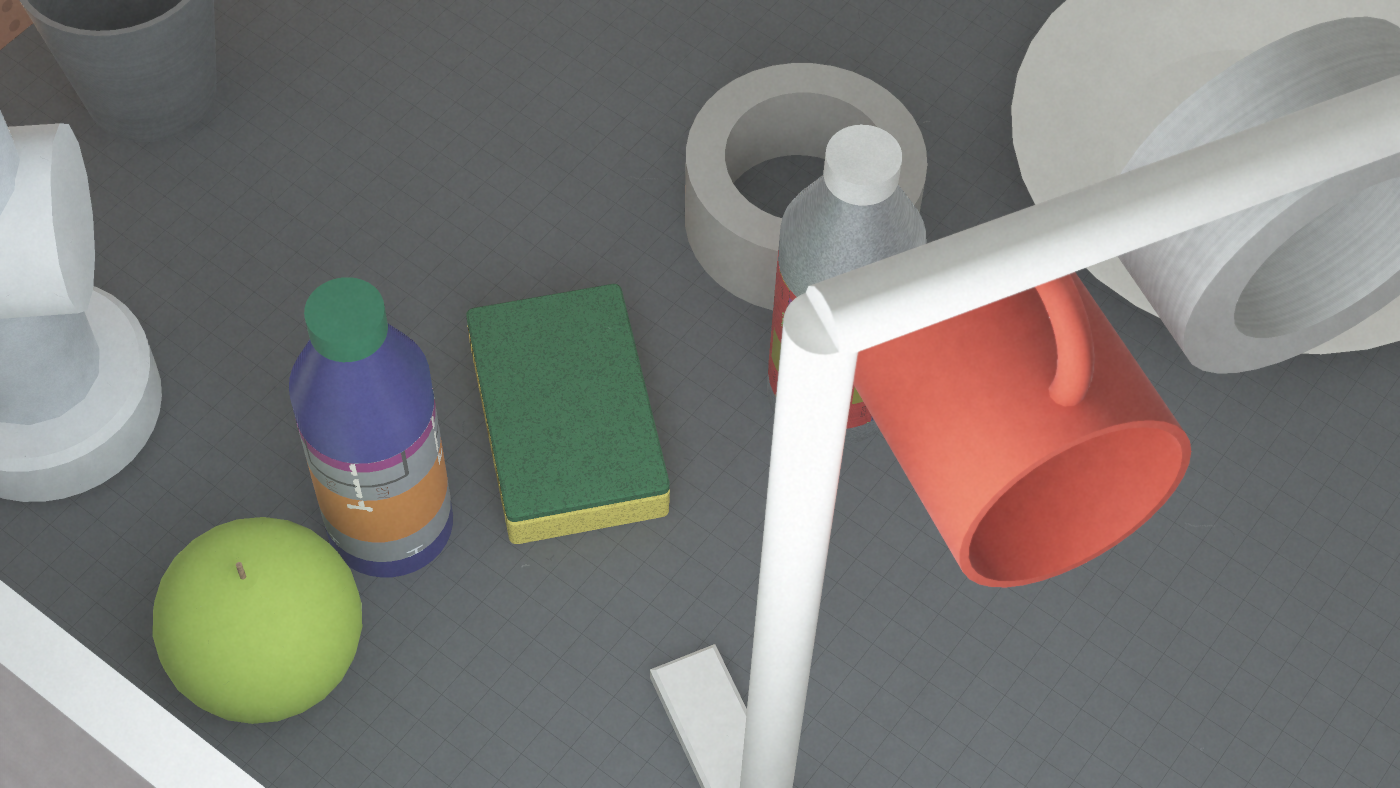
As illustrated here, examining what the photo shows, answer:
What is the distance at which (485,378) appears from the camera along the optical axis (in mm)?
966

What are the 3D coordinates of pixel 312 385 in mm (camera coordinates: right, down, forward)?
(-149, -3, 837)

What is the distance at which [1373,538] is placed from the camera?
0.963 m

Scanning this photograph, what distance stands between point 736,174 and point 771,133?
2.6 centimetres

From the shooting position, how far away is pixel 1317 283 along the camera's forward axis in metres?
0.709

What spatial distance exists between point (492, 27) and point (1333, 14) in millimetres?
428

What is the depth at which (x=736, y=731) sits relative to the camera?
89.7 cm

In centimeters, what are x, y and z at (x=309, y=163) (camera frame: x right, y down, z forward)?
(-19.1, -11.3, 106.1)

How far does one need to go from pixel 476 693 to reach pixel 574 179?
274 millimetres

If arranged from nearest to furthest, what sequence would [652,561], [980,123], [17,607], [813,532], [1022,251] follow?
1. [1022,251]
2. [813,532]
3. [17,607]
4. [652,561]
5. [980,123]

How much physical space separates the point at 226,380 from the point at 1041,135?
405 millimetres

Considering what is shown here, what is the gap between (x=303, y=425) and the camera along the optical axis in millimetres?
853

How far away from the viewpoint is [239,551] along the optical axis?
86.4 centimetres

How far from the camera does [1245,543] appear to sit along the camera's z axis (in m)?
0.961

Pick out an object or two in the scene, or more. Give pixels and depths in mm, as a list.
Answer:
- sponge (567,414): 957 mm

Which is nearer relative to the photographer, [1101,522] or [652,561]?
[1101,522]

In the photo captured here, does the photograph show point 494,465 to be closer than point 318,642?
No

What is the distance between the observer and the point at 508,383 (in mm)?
965
